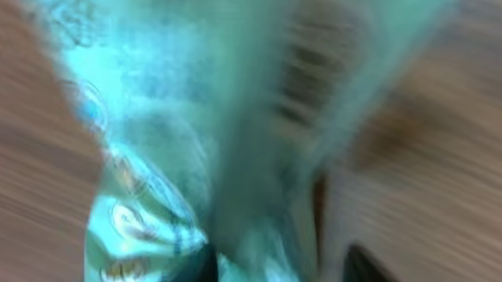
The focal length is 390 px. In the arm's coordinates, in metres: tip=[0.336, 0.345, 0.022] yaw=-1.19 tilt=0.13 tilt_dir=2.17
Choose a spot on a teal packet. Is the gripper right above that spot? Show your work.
Teal packet: pixel (235, 19)
Where the gripper would land: (287, 208)
Offset right in the picture ≈ -0.014 m
Offset up in the picture ≈ 0.054 m
Picture right, in the arm's axes = (cos(yaw), sin(yaw)) = (cos(-1.19), sin(-1.19)) = (0.372, -0.928)
Picture up, in the arm's axes = (-sin(yaw), cos(yaw)) = (0.928, 0.372)
Move = offset right * picture right + offset up * picture up = -0.014 * (0.372, -0.928) + 0.054 * (0.928, 0.372) = (0.045, 0.033) m
Target = tip + move = (0.336, 0.345) + (0.045, 0.033) = (0.381, 0.378) m
Distance to move = sqrt(0.045^2 + 0.033^2) = 0.056 m
Lined up (within 0.02 m)? 0.056 >= 0.02, so no
